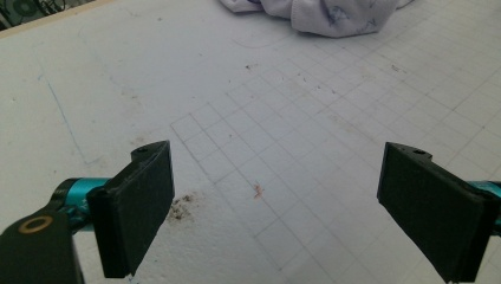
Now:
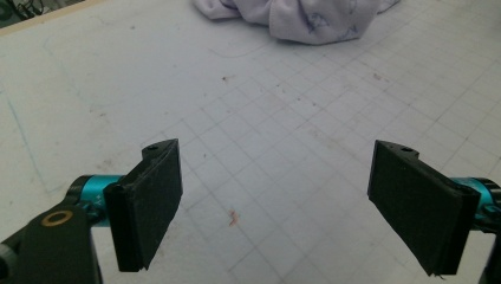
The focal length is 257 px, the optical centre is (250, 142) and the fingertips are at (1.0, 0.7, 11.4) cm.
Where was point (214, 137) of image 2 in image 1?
[239, 120]
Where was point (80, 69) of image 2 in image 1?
[112, 56]
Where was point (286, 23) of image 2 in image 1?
[307, 15]
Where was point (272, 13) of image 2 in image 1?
[294, 6]
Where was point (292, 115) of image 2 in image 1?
[312, 101]
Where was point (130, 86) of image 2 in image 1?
[159, 72]
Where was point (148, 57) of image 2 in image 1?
[175, 46]
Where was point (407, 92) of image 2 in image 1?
[424, 83]
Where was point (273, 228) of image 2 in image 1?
[295, 202]
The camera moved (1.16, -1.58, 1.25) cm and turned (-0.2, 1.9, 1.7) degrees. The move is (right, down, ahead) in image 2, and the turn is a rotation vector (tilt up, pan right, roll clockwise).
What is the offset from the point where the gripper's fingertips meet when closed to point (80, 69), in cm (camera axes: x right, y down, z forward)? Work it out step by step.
Same point in image 1: (112, 56)
Lens distortion: small
Without the rotation = (112, 56) rotated by (0.2, -1.9, -1.7) degrees = (98, 58)
Shift in x = 98 - 80 = 18 px
Pixels from centre = 98 - 250 = -152 px
Depth = (focal length * move right - pixels from centre * move ahead) / shift = (257 * 1.16 - (-152) * 1.25) / 18 = (298.12 - (-190)) / 18 = 488.12 / 18 = 27.1 cm
Right of the camera: about -18.1 cm
Down from the camera: about -7.8 cm
Offset = (right, down, depth) - fingertips = (-18.1, -7.8, 27.1) - (1.0, 0.7, 11.4) = (-19.1, -8.5, 15.7) cm
Between the fingers? no
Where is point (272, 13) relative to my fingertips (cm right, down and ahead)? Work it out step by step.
Same point in image 1: (294, 6)
Lens distortion: small
Without the rotation = (294, 6) rotated by (0.2, -1.9, -1.7) degrees = (281, 4)
Shift in x = 281 - 272 = 9 px, too small to triangulate
Estimated depth: about 26.1 cm
Right of the camera = (x - centre x) * depth / focal length = (272 - 250) * 26.1 / 257 = 2.2 cm
Down from the camera = (y - centre y) * depth / focal length = (13 - 142) * 26.1 / 257 = -13.1 cm
Offset = (right, down, depth) - fingertips = (2.2, -13.1, 26.1) - (1.0, 0.7, 11.4) = (1.2, -13.8, 14.7) cm
Between the fingers? no
